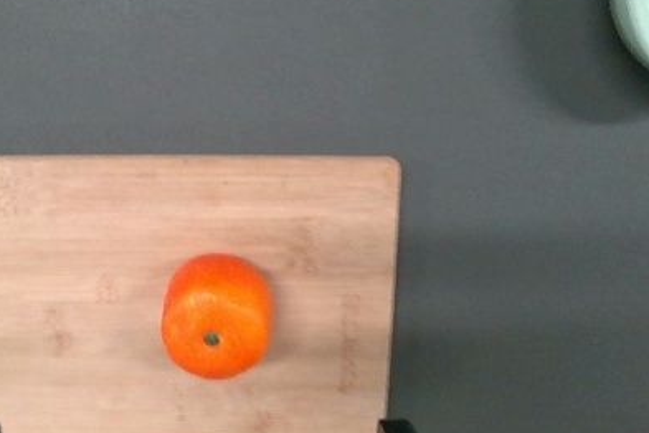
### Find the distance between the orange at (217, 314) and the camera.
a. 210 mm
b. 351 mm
b

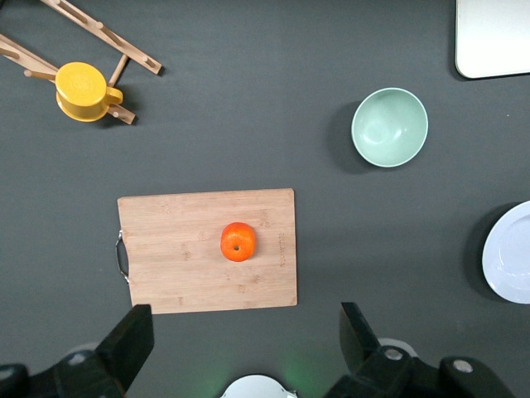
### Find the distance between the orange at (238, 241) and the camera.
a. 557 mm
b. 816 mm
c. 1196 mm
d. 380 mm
a

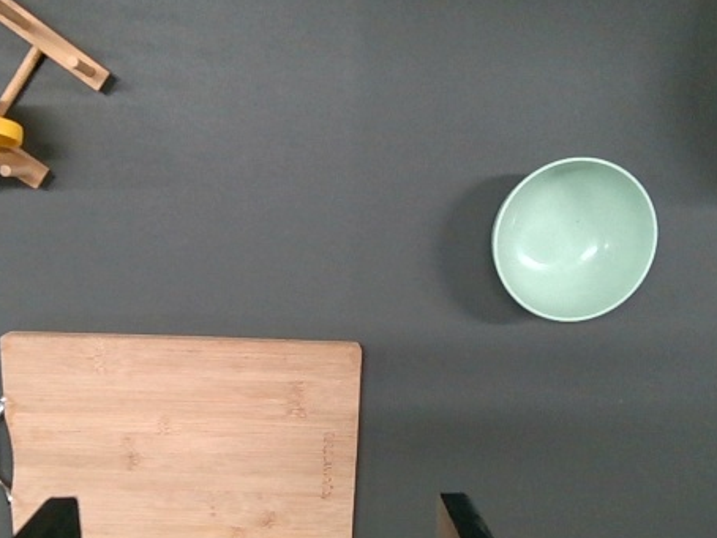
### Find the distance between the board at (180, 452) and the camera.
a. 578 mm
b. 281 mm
a

